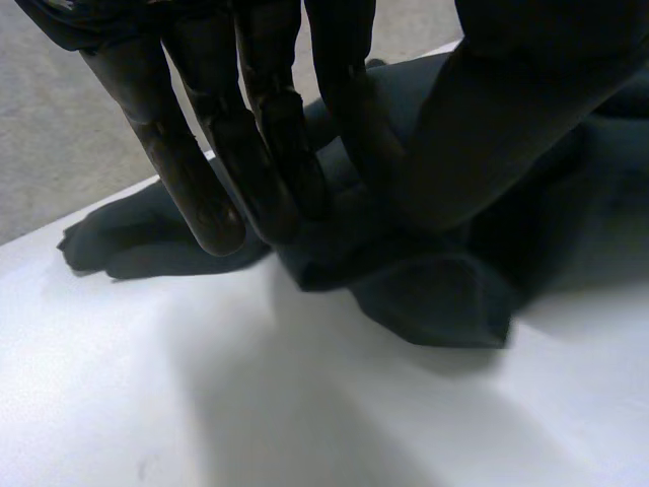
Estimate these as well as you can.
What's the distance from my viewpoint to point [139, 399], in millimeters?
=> 232
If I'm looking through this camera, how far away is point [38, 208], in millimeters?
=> 535
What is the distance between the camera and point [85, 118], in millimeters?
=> 537
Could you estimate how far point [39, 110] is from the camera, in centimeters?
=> 50.8
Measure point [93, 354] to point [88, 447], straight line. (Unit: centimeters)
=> 7.0
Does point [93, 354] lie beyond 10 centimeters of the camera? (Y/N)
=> Y
